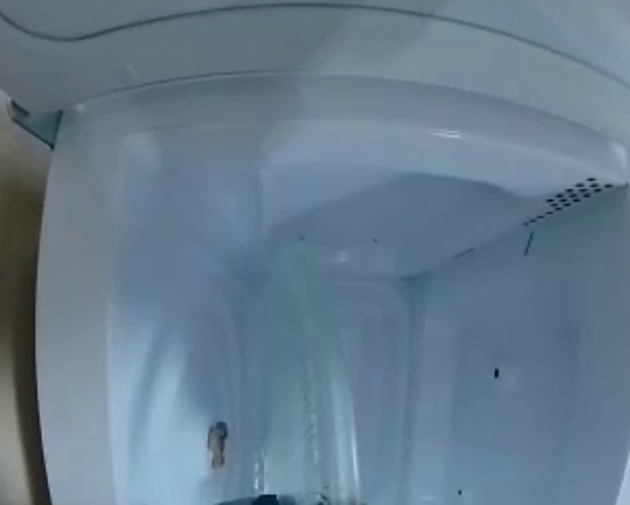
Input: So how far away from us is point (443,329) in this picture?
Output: about 0.272 m
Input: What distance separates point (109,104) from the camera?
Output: about 0.085 m
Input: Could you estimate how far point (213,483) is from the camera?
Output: about 0.167 m
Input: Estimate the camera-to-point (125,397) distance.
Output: about 0.081 m
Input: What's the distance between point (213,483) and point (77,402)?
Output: about 0.151 m
